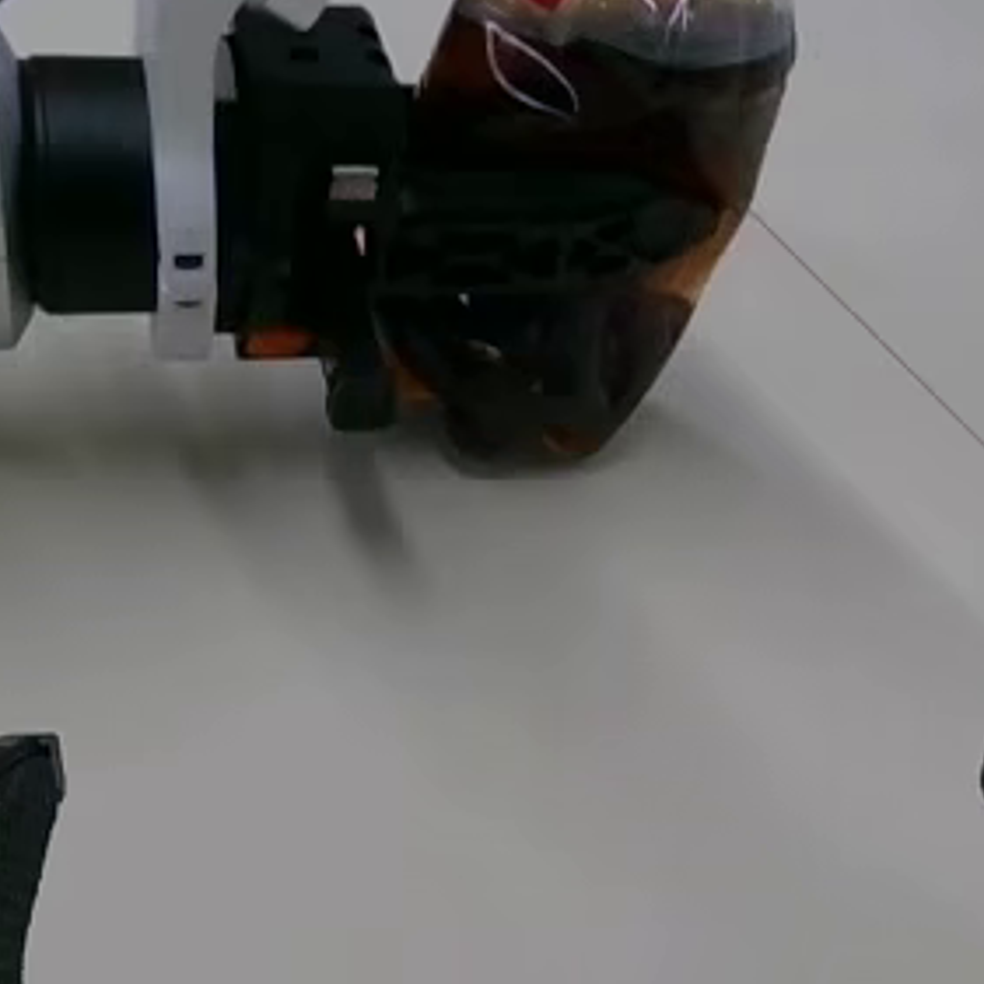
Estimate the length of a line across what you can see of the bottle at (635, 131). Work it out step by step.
Real size ≈ 7.2 cm
Endpoints: (429, 69), (757, 169)
Apparent size = sqrt((757 - 429)^2 + (169 - 69)^2) = 343 px
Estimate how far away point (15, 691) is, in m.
0.265
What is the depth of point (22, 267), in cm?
27.1
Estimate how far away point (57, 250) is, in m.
0.265
